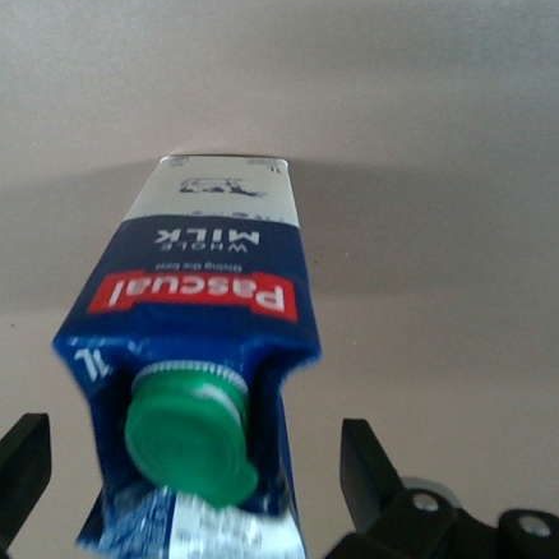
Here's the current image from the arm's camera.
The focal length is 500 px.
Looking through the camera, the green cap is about one hundred sixteen millimetres away.
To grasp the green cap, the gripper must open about twenty-eight millimetres.
